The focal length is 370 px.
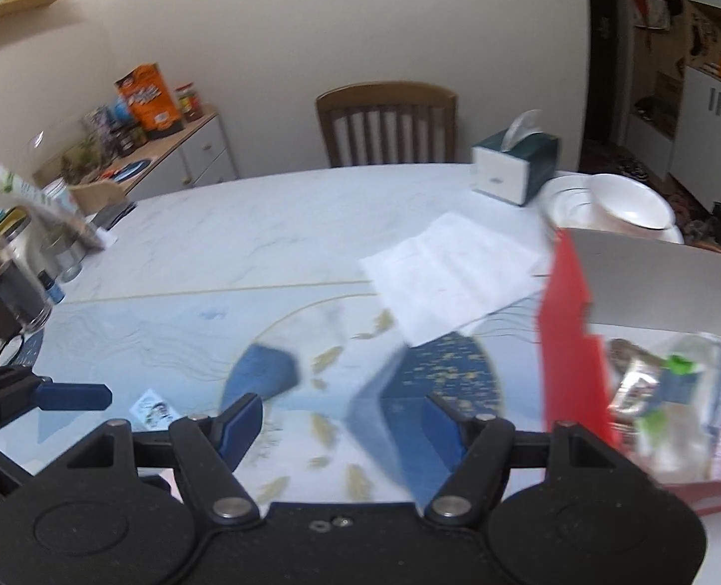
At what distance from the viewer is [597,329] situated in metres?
0.317

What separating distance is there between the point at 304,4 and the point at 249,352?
3.603ft

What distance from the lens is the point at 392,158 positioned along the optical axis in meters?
1.227

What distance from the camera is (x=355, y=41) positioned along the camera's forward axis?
0.976 meters

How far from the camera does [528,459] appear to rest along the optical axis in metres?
0.084

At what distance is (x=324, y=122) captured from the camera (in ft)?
3.734

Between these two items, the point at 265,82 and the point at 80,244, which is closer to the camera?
the point at 80,244

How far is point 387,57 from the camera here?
100.7cm

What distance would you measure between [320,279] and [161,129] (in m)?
0.946

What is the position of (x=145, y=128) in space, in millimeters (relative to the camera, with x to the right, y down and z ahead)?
(-683, -546, 974)

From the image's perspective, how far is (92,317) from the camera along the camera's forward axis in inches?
16.93

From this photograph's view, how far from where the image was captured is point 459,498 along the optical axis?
0.057 metres

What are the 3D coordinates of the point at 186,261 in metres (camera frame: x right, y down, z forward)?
(-0.246, -0.047, 0.488)

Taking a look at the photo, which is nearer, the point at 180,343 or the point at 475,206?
the point at 180,343

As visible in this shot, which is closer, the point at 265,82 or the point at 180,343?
the point at 180,343

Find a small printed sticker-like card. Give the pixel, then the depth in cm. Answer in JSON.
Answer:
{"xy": [155, 409], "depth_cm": 27.5}

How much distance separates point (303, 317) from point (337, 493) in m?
0.187

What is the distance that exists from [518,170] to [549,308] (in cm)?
24.8
